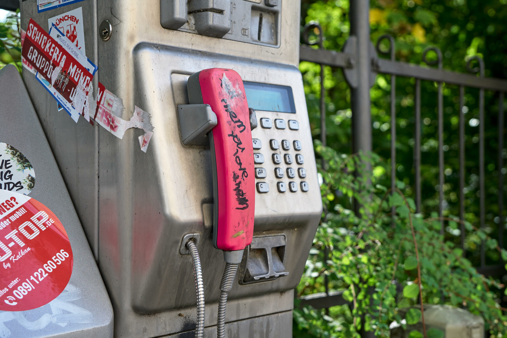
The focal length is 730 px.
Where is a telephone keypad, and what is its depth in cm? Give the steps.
Position in the image: (278, 157)
Edges: (277, 118), (284, 191)
Size in pixels = √((284 - 277)² + (191 - 118)²) = 73 px
Actual size ≈ 9.0 cm
Distance from the camera = focal length × actual size / size in pixels = 730 × 9.0 / 73 = 90.0 cm
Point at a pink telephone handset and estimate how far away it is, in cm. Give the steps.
Position in the image: (228, 156)
Edges: (217, 68), (242, 255)
Size in pixels = √((242 - 217)² + (255 - 68)²) = 189 px
Actual size ≈ 20.8 cm
Distance from the camera = focal length × actual size / size in pixels = 730 × 20.8 / 189 = 80.3 cm
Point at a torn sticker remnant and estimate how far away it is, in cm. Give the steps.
Position in the image: (115, 114)
Edges: (97, 99), (150, 138)
Size in pixels = √((150 - 97)² + (138 - 99)²) = 66 px
Actual size ≈ 7.3 cm
Distance from the camera = focal length × actual size / size in pixels = 730 × 7.3 / 66 = 80.7 cm
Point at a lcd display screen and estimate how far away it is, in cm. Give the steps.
Position in the image: (270, 97)
Edges: (245, 91), (293, 103)
Size in pixels = √((293 - 245)² + (103 - 91)²) = 49 px
Actual size ≈ 6.3 cm
Distance from the camera = focal length × actual size / size in pixels = 730 × 6.3 / 49 = 93.9 cm
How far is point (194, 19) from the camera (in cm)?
84.0
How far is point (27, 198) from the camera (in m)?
0.809
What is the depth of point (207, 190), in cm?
81.3
